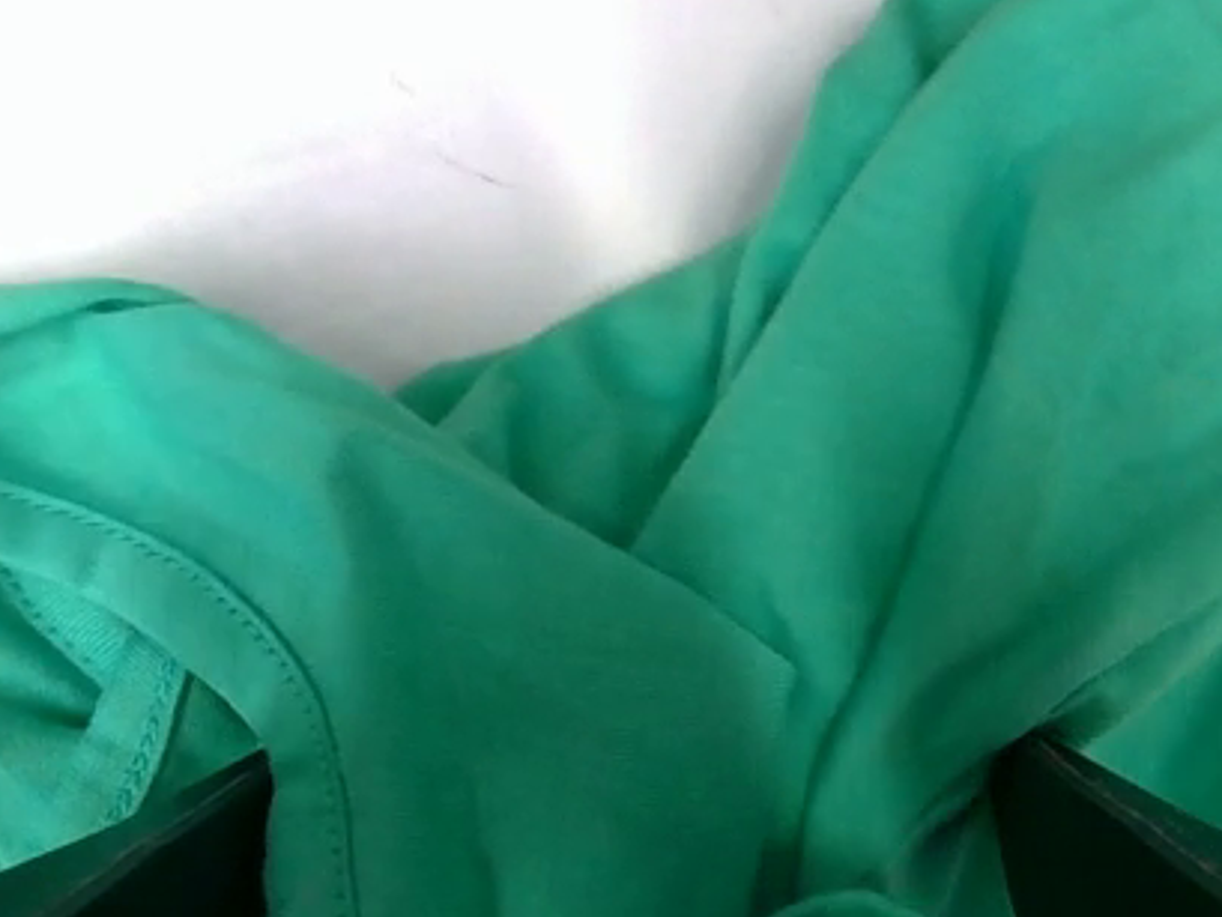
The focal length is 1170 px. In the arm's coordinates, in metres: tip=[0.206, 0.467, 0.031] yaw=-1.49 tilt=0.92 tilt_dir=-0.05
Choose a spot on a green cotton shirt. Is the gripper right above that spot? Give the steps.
Green cotton shirt: pixel (1142, 395)
Going straight down, the gripper lands at: (652, 770)
Offset right in the image ≈ 0.056 m
Offset up in the image ≈ 0.046 m
Image right, in the arm's axes = (cos(yaw), sin(yaw)) = (cos(-1.49), sin(-1.49)) = (0.081, -0.997)
Image up, in the arm's axes = (-sin(yaw), cos(yaw)) = (0.997, 0.081)
Move = offset right × image right + offset up × image up = 0.056 × (0.081, -0.997) + 0.046 × (0.997, 0.081) = (0.050, -0.052) m
Goal = tip + move = (0.206, 0.467) + (0.050, -0.052) = (0.256, 0.415) m
Distance to move = √(0.050² + (-0.052)²) = 0.072 m
Lined up (within 0.02 m)? 0.072 ≥ 0.02, so no
